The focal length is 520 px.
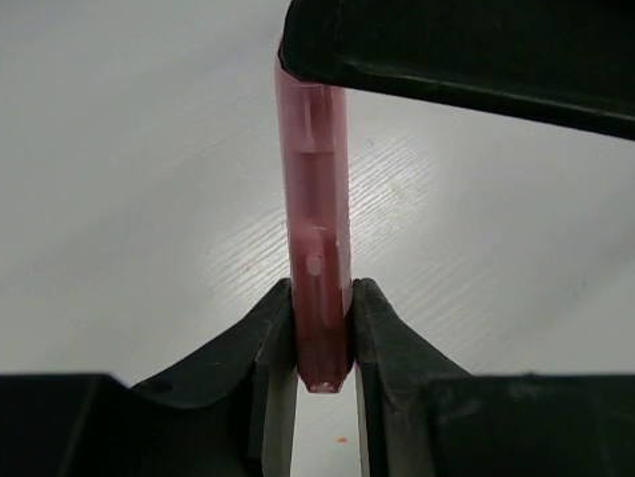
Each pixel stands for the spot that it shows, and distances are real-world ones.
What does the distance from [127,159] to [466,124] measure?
0.770 ft

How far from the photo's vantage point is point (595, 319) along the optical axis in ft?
1.041

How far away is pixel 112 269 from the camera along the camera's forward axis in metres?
0.324

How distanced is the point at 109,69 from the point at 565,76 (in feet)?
1.183

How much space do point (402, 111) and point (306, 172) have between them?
11.23 inches

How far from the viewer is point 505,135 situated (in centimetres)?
36.4

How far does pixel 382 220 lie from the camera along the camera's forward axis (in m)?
0.339

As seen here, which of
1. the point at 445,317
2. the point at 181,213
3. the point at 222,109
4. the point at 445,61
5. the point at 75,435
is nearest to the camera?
the point at 75,435

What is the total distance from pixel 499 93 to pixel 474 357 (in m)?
0.251

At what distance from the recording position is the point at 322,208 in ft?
0.344

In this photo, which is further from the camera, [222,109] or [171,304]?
[222,109]

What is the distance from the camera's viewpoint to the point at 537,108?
3.34 inches

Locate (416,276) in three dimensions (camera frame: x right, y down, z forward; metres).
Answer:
(0.062, 0.024, 0.326)

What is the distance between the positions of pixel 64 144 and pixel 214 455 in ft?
1.150

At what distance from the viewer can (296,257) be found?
0.111m

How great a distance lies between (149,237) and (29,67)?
0.161 metres

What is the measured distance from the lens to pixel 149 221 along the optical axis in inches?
13.20

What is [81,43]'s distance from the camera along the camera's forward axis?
0.384m

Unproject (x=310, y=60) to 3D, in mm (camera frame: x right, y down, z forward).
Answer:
(-1, -30, 89)

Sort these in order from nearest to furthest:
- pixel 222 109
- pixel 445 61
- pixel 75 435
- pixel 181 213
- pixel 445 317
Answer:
pixel 75 435, pixel 445 61, pixel 445 317, pixel 181 213, pixel 222 109

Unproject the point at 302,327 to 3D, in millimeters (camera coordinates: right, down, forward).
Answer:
(-3, 18, 104)

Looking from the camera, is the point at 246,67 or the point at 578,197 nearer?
the point at 578,197
